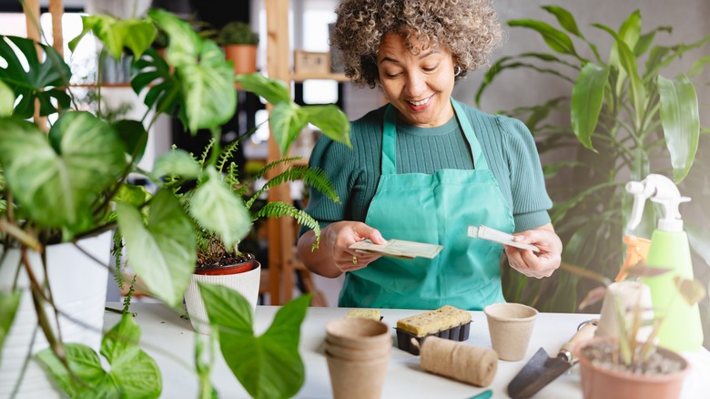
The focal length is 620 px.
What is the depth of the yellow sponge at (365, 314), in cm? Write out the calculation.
Endpoints: (347, 312), (382, 316)
Actual span ≈ 6.8 cm
Span in pixels = √((382 - 347)² + (316 - 312)²) = 35 px
Distance = focal length × actual span / span in pixels = 620 × 6.8 / 35 = 120.5 cm
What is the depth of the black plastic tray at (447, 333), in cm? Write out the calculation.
Endpoints: (396, 342), (468, 337)
Actual span ≈ 12.7 cm
Span in pixels = √((468 - 396)² + (342 - 337)²) = 72 px
Distance = focal length × actual span / span in pixels = 620 × 12.7 / 72 = 109.4 cm
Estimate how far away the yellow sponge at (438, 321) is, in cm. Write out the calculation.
Endpoints: (400, 329), (468, 311)
Actual span ≈ 12.5 cm
Span in pixels = √((468 - 400)² + (329 - 311)²) = 70 px
Distance = focal length × actual span / span in pixels = 620 × 12.5 / 70 = 110.7 cm
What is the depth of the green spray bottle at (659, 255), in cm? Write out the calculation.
Endpoints: (654, 173), (672, 350)
Actual span ≈ 29.7 cm
Span in pixels = √((672 - 654)² + (350 - 173)²) = 178 px
Distance = focal length × actual span / span in pixels = 620 × 29.7 / 178 = 103.4 cm
